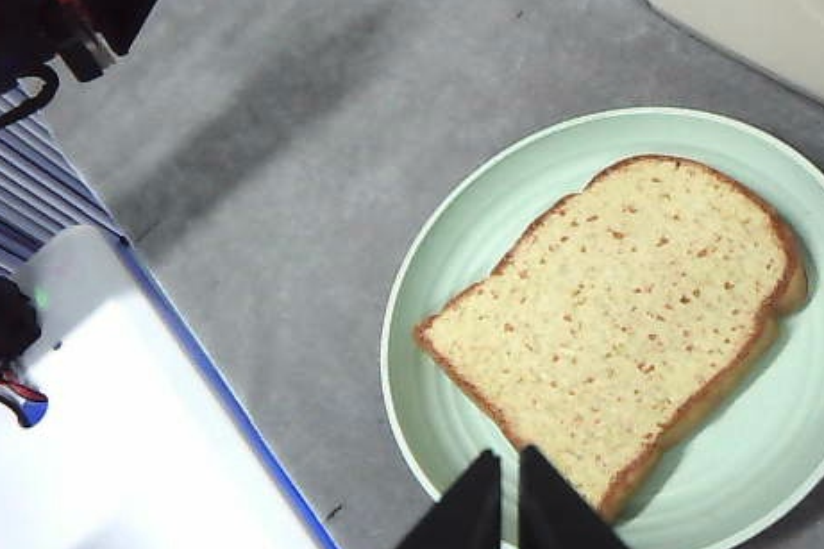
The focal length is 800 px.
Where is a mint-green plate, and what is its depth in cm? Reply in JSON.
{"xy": [774, 437], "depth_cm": 30.2}
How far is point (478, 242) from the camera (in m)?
0.38
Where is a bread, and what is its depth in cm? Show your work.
Position in the image: (637, 299)
Edge pixels: (504, 434), (734, 181)
Size in pixels = √((734 - 504)² + (434 - 181)²) = 342 px
Physical size ≈ 13.8 cm
Depth = focal length × physical size / size in pixels = 800 × 13.8 / 342 = 32.3 cm
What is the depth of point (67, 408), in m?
0.43
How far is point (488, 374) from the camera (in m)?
0.33
